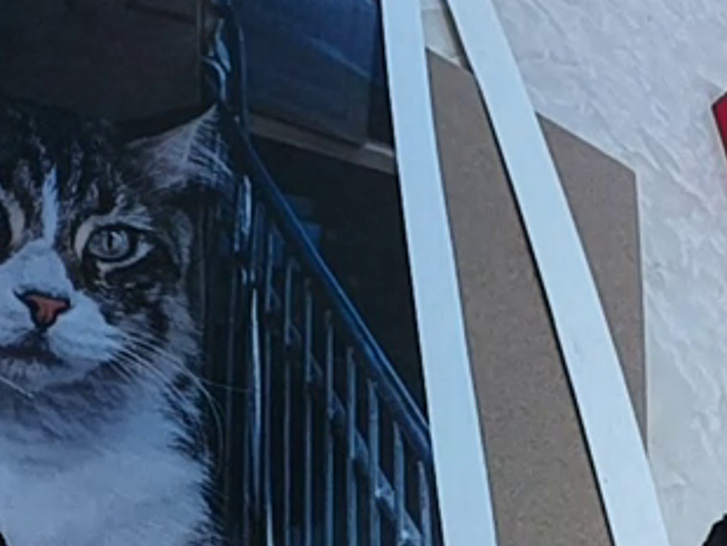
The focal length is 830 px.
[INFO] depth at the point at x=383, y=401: 21.8 cm.
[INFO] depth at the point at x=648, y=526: 24.6 cm.
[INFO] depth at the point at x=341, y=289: 22.7 cm.
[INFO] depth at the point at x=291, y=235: 22.7 cm.
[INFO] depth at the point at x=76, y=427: 17.3 cm.
